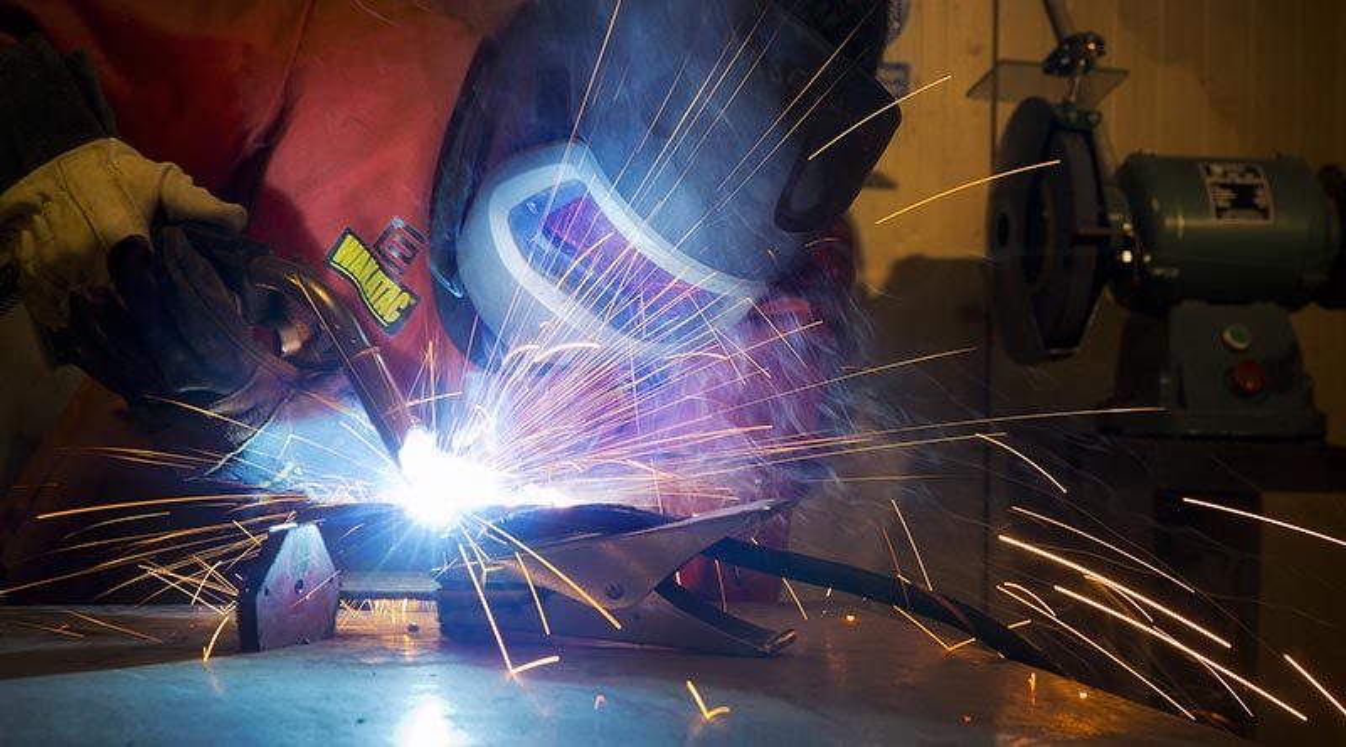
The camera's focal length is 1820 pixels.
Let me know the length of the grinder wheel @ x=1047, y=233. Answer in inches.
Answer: roughly 8.2 in
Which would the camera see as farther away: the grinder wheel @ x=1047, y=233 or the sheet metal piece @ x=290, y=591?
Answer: the grinder wheel
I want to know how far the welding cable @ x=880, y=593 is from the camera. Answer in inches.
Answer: roughly 40.2 in
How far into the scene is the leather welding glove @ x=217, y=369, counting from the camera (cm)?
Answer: roughly 112.5 cm
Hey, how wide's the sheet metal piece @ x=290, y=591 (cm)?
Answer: roughly 5.1 cm
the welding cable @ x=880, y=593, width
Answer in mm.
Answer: roughly 14 mm
